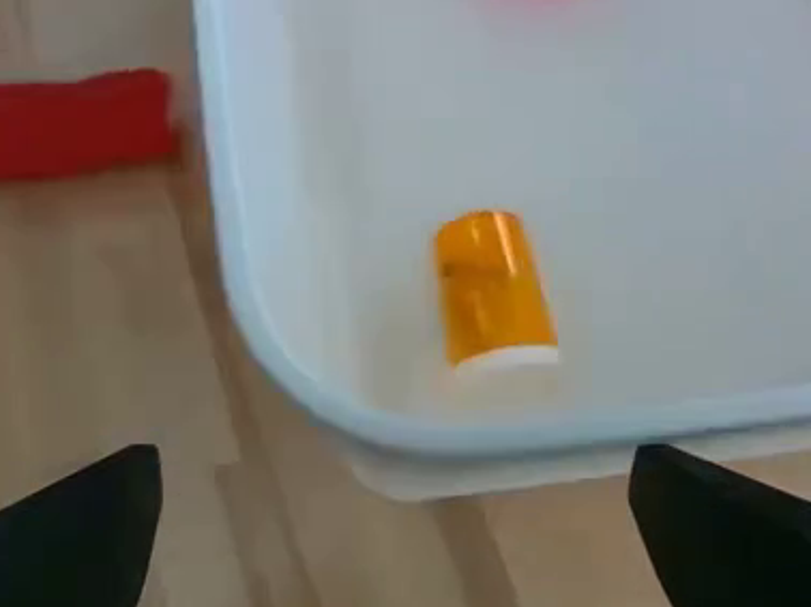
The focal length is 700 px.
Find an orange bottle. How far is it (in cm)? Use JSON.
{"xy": [492, 292], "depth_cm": 27.8}
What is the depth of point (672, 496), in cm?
9.7
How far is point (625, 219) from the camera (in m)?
0.31
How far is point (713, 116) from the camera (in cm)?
32.0
